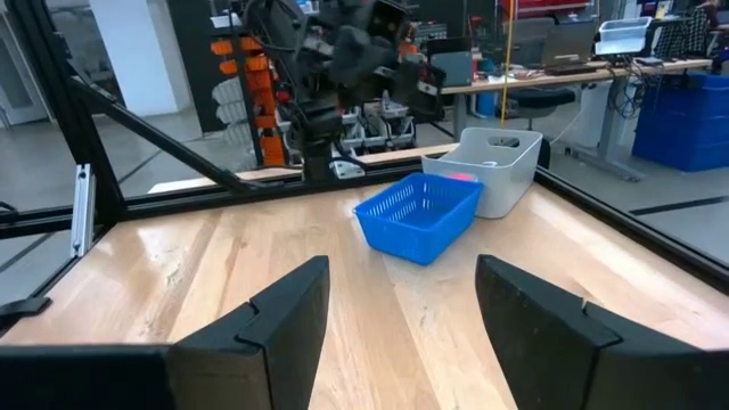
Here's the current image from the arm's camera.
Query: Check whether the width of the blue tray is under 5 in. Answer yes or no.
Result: No.
